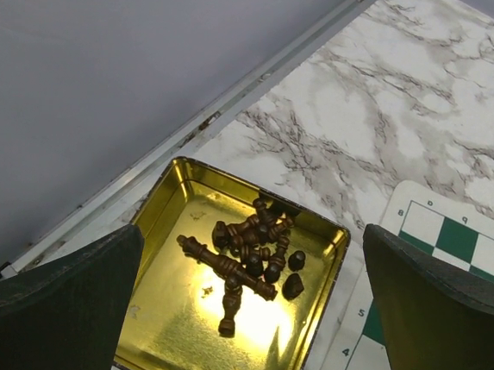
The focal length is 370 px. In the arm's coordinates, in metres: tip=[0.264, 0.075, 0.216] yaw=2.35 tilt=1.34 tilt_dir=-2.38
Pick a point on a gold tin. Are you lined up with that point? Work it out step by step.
Gold tin: pixel (173, 349)
Going straight down, the gripper lands at: (242, 310)
Error right in the picture: about -0.056 m
Error up in the picture: about -0.031 m
Picture right, in the arm's axes = (cos(yaw), sin(yaw)) = (cos(2.35), sin(2.35)) = (-0.703, 0.711)
Picture up, in the arm's axes = (-sin(yaw), cos(yaw)) = (-0.711, -0.703)
Move = error right * picture right + error up * picture up = -0.056 * (-0.703, 0.711) + (-0.031) * (-0.711, -0.703) = (0.061, -0.018) m
Target = tip + move = (0.264, 0.075) + (0.061, -0.018) = (0.325, 0.057) m
Length of the move = sqrt(0.061^2 + (-0.018)^2) = 0.064 m
Lined up (within 0.02 m)? 0.064 >= 0.02, so no
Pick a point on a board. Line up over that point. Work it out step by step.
Board: pixel (437, 223)
Going straight down, the gripper lands at: (242, 310)
Error right in the picture: about 0.195 m
Error up in the picture: about 0.085 m
Picture right, in the arm's axes = (cos(yaw), sin(yaw)) = (cos(2.35), sin(2.35)) = (-0.703, 0.711)
Picture up, in the arm's axes = (-sin(yaw), cos(yaw)) = (-0.711, -0.703)
Move = error right * picture right + error up * picture up = 0.195 * (-0.703, 0.711) + 0.085 * (-0.711, -0.703) = (-0.198, 0.079) m
Target = tip + move = (0.264, 0.075) + (-0.198, 0.079) = (0.066, 0.154) m
Length of the move = sqrt((-0.198)^2 + 0.079^2) = 0.213 m
Lined up before moving (within 0.02 m)? 0.213 >= 0.02, so no
